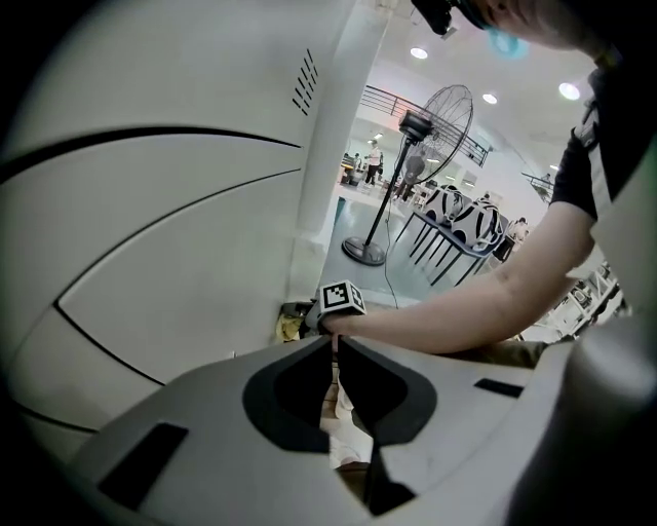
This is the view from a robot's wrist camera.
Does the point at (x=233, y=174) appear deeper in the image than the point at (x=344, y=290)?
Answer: No
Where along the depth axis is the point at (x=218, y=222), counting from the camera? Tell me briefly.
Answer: About 3.1 in from the camera.
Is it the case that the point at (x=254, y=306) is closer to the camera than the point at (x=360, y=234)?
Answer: Yes
